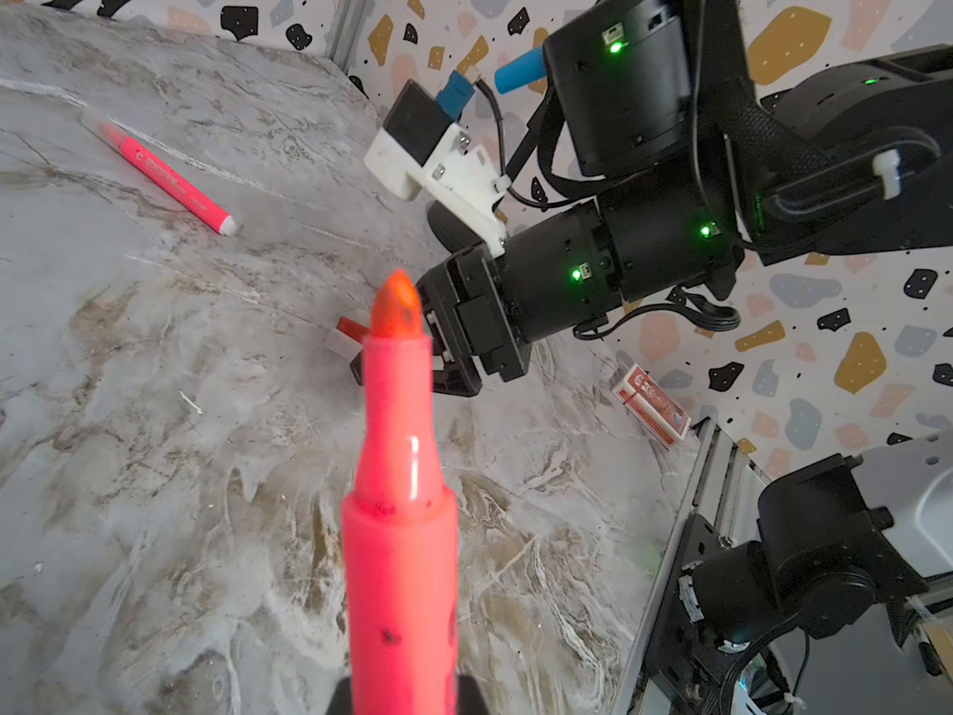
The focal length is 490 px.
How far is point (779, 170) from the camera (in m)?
0.20
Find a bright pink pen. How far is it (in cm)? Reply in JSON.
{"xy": [109, 131], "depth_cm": 37.4}
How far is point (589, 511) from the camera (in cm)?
41.6
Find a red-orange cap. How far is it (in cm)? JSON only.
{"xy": [388, 316], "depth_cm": 5.8}
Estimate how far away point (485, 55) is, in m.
0.64
